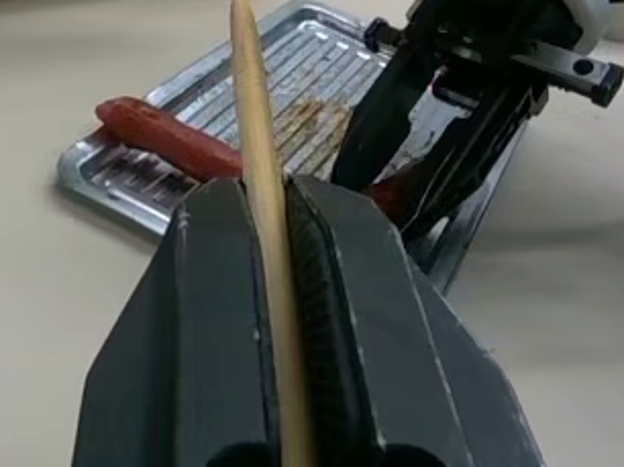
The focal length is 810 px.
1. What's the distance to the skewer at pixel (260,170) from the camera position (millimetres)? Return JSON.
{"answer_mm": 101}
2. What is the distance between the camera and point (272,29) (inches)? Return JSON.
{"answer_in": 16.5}
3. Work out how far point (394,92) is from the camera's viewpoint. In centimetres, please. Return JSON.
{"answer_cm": 29.3}
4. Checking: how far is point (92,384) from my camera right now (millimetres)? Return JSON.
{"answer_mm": 68}
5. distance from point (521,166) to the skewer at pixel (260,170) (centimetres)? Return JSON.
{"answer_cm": 30.8}
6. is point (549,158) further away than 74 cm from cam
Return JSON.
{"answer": false}
